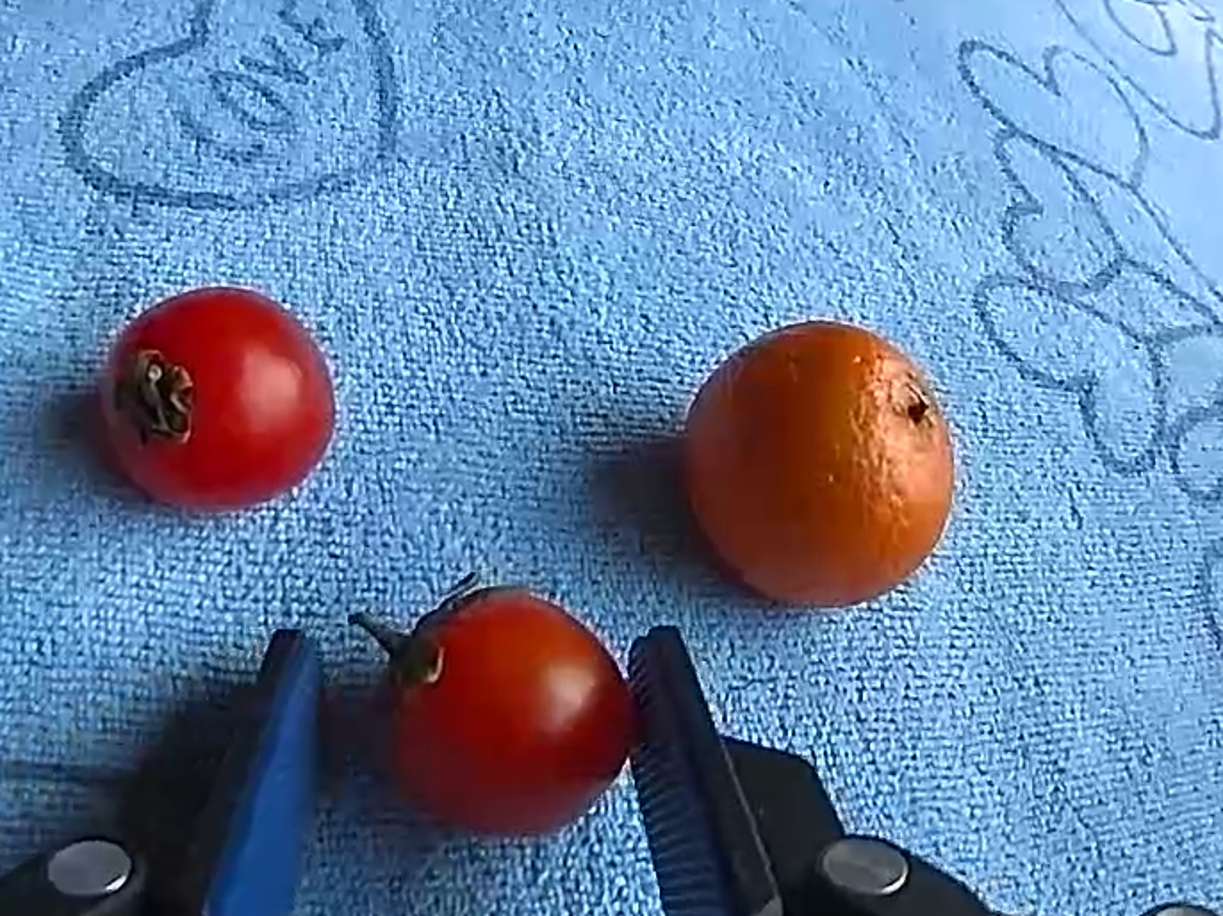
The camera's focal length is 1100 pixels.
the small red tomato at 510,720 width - 2.6 centimetres
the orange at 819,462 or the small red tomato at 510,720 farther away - the orange
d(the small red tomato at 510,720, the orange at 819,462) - 5.3 centimetres
